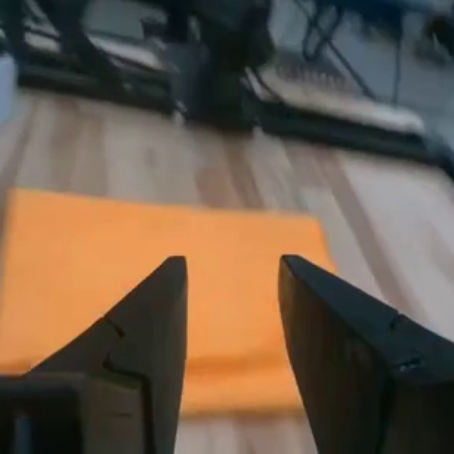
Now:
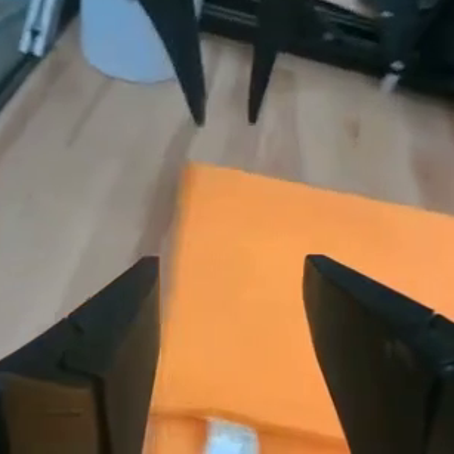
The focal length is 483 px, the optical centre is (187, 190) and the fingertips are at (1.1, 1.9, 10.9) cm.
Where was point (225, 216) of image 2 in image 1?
[46, 229]
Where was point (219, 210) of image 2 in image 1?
[41, 225]
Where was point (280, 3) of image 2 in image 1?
[82, 60]
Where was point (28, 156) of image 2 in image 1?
out of view
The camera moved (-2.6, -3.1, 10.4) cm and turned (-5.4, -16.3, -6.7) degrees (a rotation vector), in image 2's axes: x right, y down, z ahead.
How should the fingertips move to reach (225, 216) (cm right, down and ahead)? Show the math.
Match in image 1: (46, 229)
Lens distortion: small
Corrected for the turn = (46, 229) rotated by (5.4, 16.3, 6.7) degrees = (186, 174)
Parallax in y = 174 - 216 = -42 px
Pixels from centre = 174 - 190 = -16 px
Depth = (focal length * move down - pixels from centre * move ahead) / parallax = (483 * (-3.1) - (-16) * 10.4) / (-42) = (-1497.3 - (-166.4)) / (-42) = -1330.9 / (-42) = 31.7 cm
Right of the camera = (x - centre x) * depth / focal length = (225 - 187) * 31.7 / 483 = 2.5 cm
Down from the camera = (y - centre y) * depth / focal length = (216 - 190) * 31.7 / 483 = 1.7 cm
Offset = (right, down, depth) - fingertips = (2.5, 1.7, 31.7) - (1.1, 1.9, 10.9) = (1.4, -0.2, 20.8) cm
Would the fingertips close on that exact spot? no
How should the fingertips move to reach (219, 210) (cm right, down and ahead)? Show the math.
Match in image 1: (41, 225)
Lens distortion: small
Corrected for the turn = (41, 225) rotated by (5.4, 16.3, 6.7) degrees = (182, 170)
Parallax in y = 170 - 210 = -40 px
Pixels from centre = 170 - 190 = -20 px
Depth = (focal length * move down - pixels from centre * move ahead) / parallax = (483 * (-3.1) - (-20) * 10.4) / (-40) = (-1497.3 - (-208)) / (-40) = -1289.3 / (-40) = 32.2 cm
Right of the camera = (x - centre x) * depth / focal length = (219 - 187) * 32.2 / 483 = 2.1 cm
Down from the camera = (y - centre y) * depth / focal length = (210 - 190) * 32.2 / 483 = 1.3 cm
Offset = (right, down, depth) - fingertips = (2.1, 1.3, 32.2) - (1.1, 1.9, 10.9) = (1.0, -0.6, 21.3) cm
Would the fingertips close on that exact spot? no
